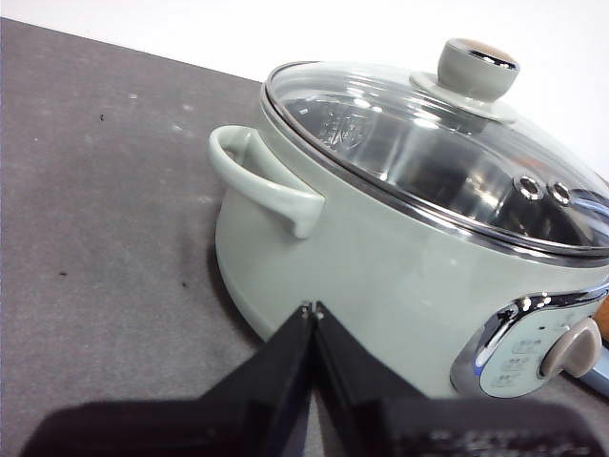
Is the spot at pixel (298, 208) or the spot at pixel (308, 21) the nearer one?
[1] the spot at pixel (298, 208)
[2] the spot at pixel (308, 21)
1
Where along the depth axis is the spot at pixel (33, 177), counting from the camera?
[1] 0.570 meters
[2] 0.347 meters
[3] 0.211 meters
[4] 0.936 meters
2
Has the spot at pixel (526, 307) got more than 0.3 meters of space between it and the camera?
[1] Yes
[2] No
2
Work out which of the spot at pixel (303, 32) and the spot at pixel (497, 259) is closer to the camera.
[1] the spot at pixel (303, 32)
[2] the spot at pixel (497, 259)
2
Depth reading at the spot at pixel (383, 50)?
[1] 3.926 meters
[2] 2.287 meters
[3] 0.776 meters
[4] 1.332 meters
3
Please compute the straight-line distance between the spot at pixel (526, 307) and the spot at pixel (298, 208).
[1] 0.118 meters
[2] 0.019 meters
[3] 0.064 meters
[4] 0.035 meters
1
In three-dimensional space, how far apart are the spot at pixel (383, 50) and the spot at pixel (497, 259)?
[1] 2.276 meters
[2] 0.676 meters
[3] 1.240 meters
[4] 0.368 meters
2
